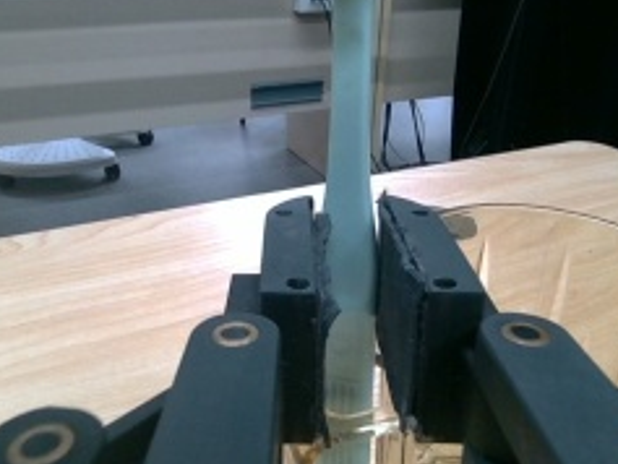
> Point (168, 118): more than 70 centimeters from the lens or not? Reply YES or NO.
YES.
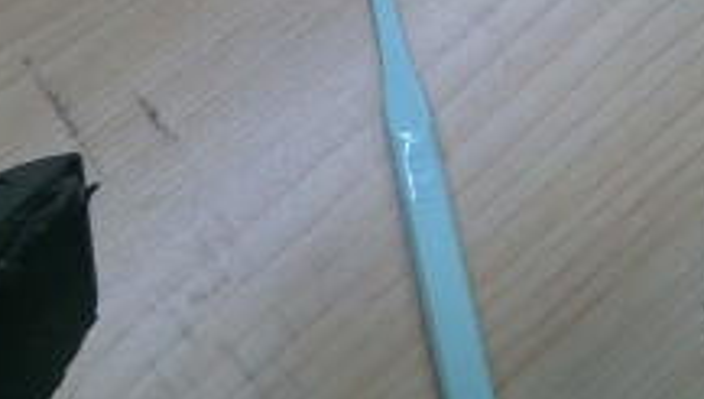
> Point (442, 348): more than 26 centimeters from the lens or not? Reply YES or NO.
NO.
